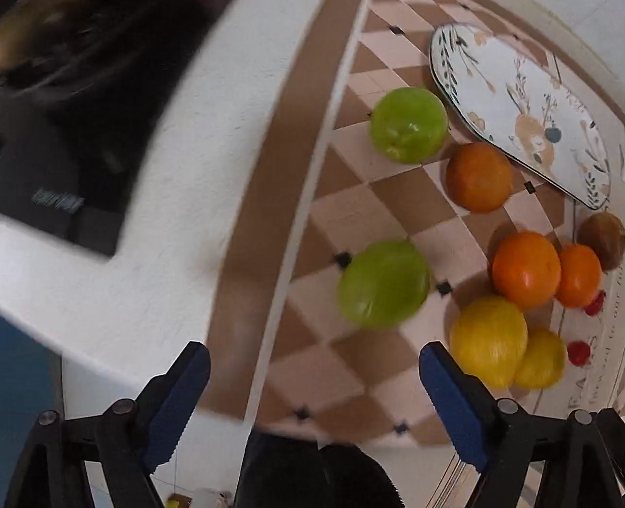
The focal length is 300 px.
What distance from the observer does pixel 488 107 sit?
220 mm

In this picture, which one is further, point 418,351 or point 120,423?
point 418,351

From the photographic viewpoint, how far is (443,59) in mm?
201

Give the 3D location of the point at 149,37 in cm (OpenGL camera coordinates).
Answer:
(-15.3, 20.5, -19.2)

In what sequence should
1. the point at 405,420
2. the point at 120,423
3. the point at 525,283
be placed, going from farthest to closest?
the point at 405,420, the point at 525,283, the point at 120,423

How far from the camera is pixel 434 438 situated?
0.671 ft

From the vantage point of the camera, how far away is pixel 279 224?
207mm

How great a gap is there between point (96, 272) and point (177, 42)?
0.719 feet

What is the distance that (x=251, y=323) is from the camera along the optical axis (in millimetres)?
201

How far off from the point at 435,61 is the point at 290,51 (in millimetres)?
127

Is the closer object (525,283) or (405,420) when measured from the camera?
(525,283)

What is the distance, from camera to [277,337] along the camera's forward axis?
202 millimetres

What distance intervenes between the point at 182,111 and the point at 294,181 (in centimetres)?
11.4

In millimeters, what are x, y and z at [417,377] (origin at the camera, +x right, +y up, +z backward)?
(81, -95, -207)

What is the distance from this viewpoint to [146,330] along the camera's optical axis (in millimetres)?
195

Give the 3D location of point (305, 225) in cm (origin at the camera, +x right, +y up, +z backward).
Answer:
(-0.5, 2.0, -20.9)

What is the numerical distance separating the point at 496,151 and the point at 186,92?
0.254 metres

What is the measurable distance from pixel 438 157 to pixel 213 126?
182 millimetres

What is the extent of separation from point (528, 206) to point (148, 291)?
335mm

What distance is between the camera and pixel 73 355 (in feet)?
0.616

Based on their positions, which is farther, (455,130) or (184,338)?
(455,130)

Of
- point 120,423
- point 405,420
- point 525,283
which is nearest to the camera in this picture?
point 120,423

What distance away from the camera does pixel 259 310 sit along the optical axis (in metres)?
0.202
